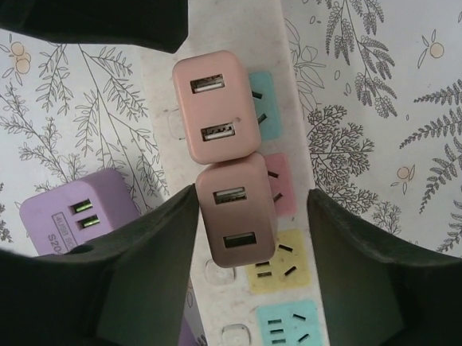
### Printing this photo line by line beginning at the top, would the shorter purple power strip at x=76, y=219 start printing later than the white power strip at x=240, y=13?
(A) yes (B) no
(A)

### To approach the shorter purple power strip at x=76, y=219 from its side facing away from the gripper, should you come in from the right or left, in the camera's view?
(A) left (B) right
(A)

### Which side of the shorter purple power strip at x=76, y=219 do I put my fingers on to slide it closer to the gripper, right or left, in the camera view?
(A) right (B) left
(B)

